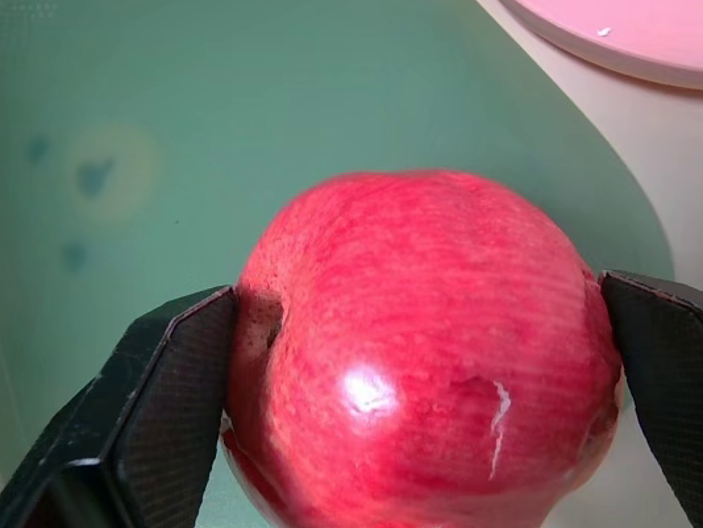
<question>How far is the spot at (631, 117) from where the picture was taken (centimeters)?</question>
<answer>It's about 17.7 cm away.</answer>
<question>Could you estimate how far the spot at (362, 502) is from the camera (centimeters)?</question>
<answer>Roughly 6.8 cm.</answer>
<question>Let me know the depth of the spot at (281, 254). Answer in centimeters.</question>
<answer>Its depth is about 9.4 cm.</answer>
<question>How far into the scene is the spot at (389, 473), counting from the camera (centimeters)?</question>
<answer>Approximately 6.6 cm.</answer>
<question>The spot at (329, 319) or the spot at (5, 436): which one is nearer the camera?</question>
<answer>The spot at (329, 319) is in front.</answer>
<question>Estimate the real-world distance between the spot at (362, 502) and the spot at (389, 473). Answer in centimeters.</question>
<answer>roughly 0.6 cm</answer>
